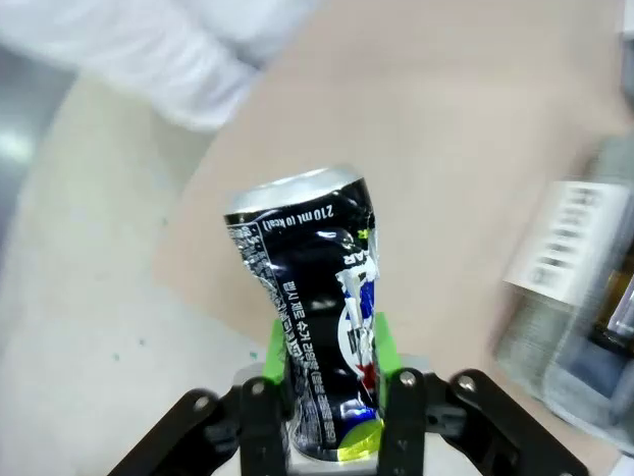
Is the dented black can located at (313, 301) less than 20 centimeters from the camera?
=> yes
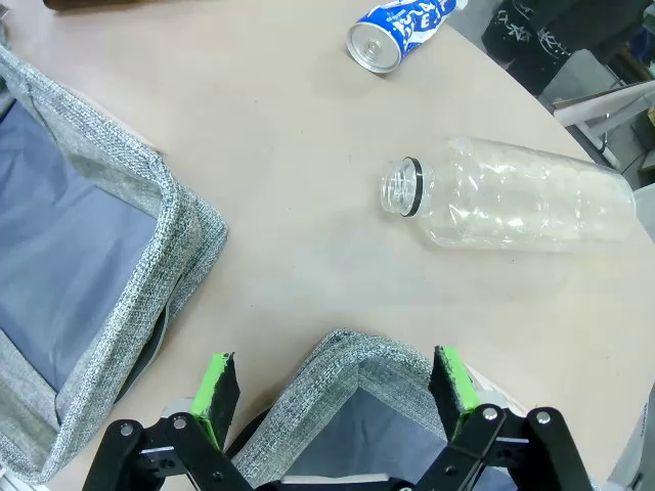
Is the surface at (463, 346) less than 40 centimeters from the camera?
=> yes
